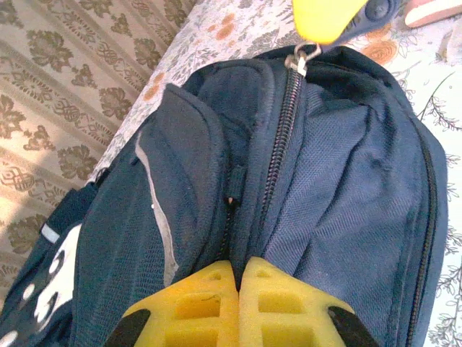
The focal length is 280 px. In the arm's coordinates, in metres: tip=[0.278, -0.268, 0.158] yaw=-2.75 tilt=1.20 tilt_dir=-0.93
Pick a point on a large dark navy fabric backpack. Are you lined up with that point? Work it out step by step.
Large dark navy fabric backpack: at (313, 173)
Spot straight below the gripper: (351, 334)
Gap right in the picture ≈ 0.027 m (measured in the arm's xy plane; from this camera angle, the point appears left of the landing spot)
Gap up in the picture ≈ 0.047 m
Picture right, in the arm's axes = (cos(yaw), sin(yaw)) = (cos(-2.75), sin(-2.75)) = (-0.924, -0.382)
Picture up, in the arm's axes = (-sin(yaw), cos(yaw)) = (0.382, -0.924)
Move = gap right * picture right + gap up * picture up = 0.027 * (-0.924, -0.382) + 0.047 * (0.382, -0.924) = (-0.007, -0.054) m
Target = tip + move = (0.278, -0.268) + (-0.007, -0.054) = (0.271, -0.322) m
Distance to move = sqrt((-0.007)^2 + (-0.054)^2) = 0.054 m
Lined up (within 0.02 m)? 0.054 >= 0.02, so no
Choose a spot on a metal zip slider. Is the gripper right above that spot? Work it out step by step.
Metal zip slider: at (296, 61)
Spot straight below the gripper: (351, 334)
Gap right in the picture ≈ 0.038 m (measured in the arm's xy plane; from this camera angle, the point appears left of the landing spot)
Gap up in the picture ≈ 0.087 m
Picture right, in the arm's axes = (cos(yaw), sin(yaw)) = (cos(-2.75), sin(-2.75)) = (-0.924, -0.382)
Picture up, in the arm's axes = (-sin(yaw), cos(yaw)) = (0.382, -0.924)
Move = gap right * picture right + gap up * picture up = 0.038 * (-0.924, -0.382) + 0.087 * (0.382, -0.924) = (-0.002, -0.095) m
Target = tip + move = (0.278, -0.268) + (-0.002, -0.095) = (0.276, -0.363) m
Distance to move = sqrt((-0.002)^2 + (-0.095)^2) = 0.095 m
Lined up (within 0.02 m)? 0.095 >= 0.02, so no
